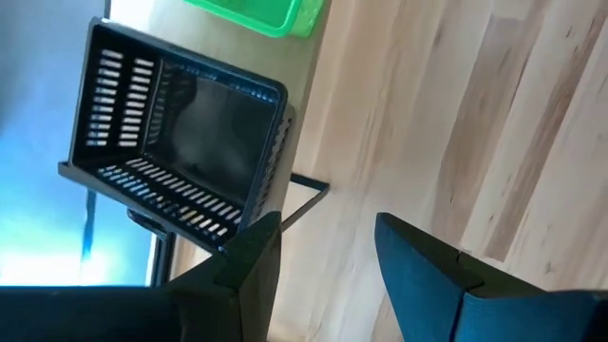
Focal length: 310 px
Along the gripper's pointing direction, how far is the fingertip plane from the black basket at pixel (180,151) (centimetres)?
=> 15.5 cm
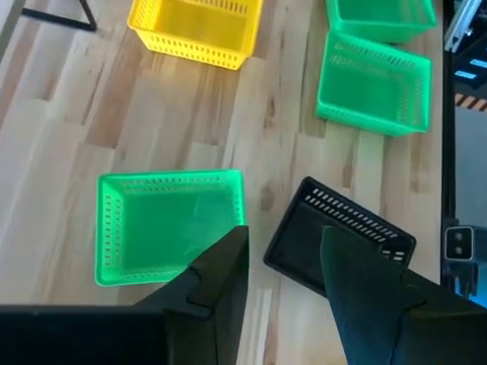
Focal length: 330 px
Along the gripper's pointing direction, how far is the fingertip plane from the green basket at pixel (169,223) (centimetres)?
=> 25.9 cm
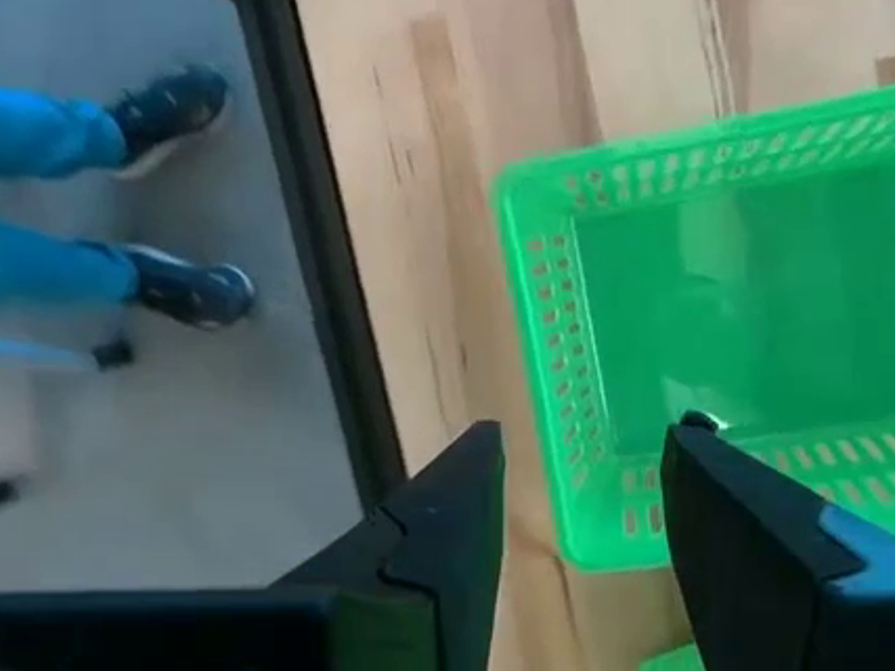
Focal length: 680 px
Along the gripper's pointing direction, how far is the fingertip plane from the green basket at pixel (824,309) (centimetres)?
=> 11.5 cm
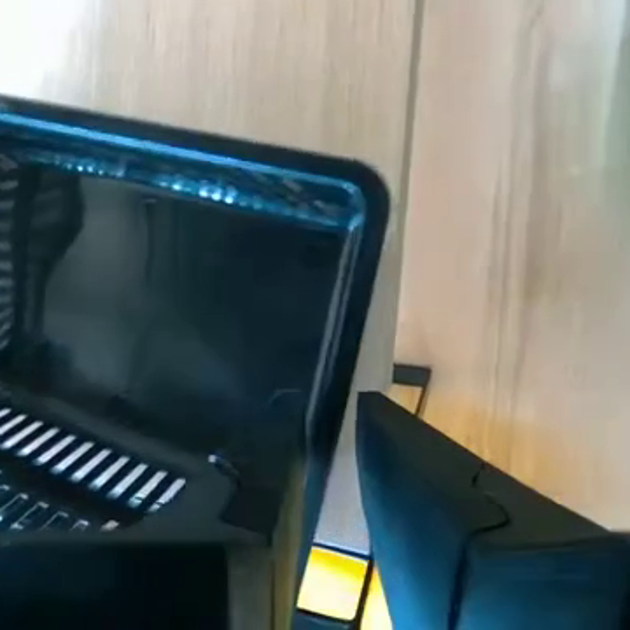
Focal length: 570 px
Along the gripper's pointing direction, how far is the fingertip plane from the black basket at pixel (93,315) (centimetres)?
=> 7.0 cm
